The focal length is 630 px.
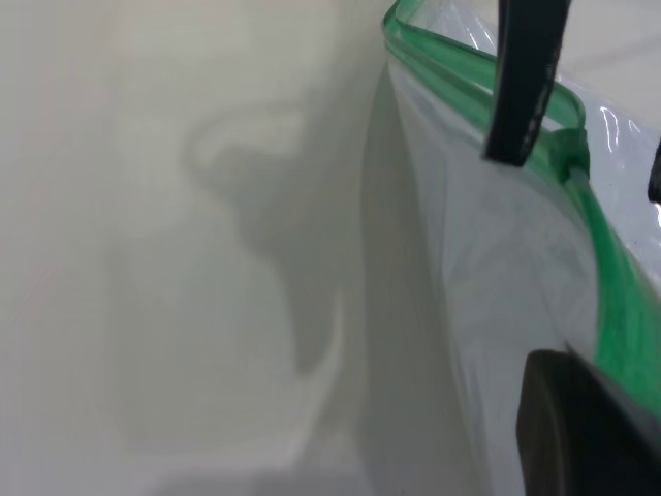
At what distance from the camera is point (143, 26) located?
11.41 inches

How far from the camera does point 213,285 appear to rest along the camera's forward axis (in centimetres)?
25.0

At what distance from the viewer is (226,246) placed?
25.7 centimetres

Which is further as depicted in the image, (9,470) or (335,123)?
(335,123)

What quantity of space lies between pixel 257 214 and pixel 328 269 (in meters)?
0.04

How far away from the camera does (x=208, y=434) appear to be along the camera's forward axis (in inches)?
9.04

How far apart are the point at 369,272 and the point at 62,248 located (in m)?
0.12

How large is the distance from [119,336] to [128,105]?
101 mm

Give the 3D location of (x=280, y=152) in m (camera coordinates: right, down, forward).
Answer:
(-0.025, -0.045, 0.275)

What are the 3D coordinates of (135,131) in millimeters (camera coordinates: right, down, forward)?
(-86, -53, 270)

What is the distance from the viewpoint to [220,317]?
0.806 ft

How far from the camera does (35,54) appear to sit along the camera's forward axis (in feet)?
0.91

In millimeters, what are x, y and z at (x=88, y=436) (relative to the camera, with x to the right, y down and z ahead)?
(-88, 64, 225)

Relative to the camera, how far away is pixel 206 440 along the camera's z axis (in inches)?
9.01

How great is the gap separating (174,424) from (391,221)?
0.12m

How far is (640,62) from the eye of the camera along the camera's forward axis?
0.32 meters

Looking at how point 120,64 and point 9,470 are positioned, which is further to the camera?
point 120,64

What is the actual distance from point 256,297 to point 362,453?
0.235 ft

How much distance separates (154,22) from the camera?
11.48 inches

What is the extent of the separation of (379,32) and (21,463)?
236 millimetres
